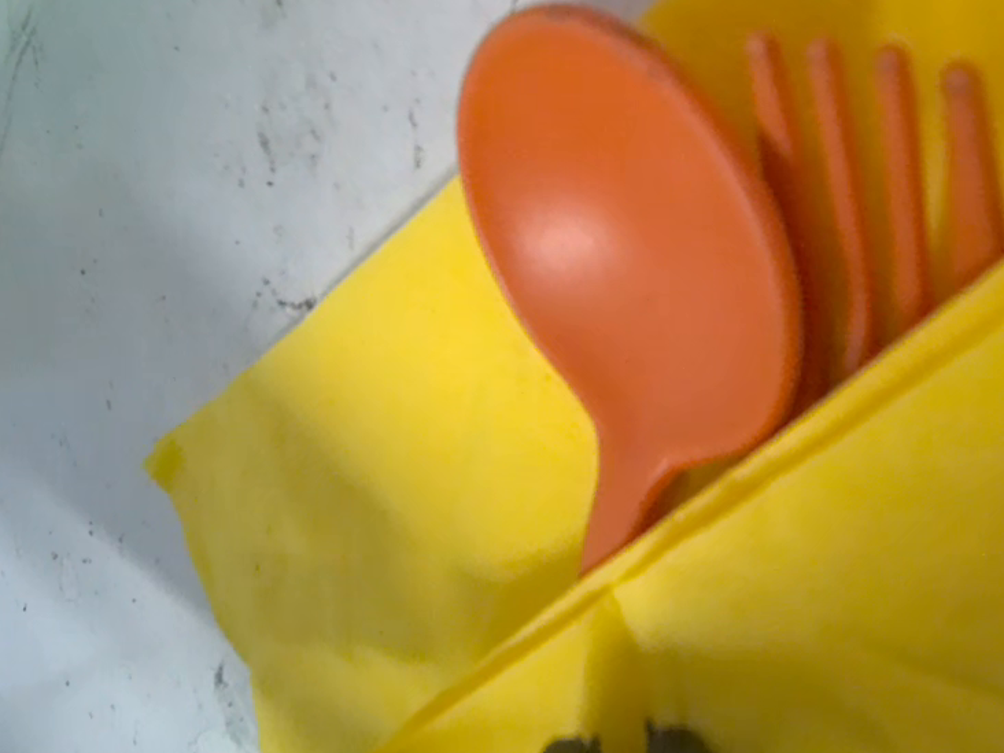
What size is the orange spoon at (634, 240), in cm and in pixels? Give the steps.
Physical span ≈ 4.1 cm
Edge pixels: (560, 6), (704, 462)
Apparent span = √((704 - 560)² + (462 - 6)²) = 478 px
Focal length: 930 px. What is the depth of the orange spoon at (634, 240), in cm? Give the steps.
Distance from the camera = focal length × physical span / apparent span = 930 × 4.1 / 478 = 8.0 cm
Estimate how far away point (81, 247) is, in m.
0.209
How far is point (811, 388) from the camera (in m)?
0.078
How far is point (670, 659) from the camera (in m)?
0.090
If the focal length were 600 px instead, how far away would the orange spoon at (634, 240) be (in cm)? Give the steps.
Distance from the camera = focal length × physical span / apparent span = 600 × 4.1 / 478 = 5.1 cm
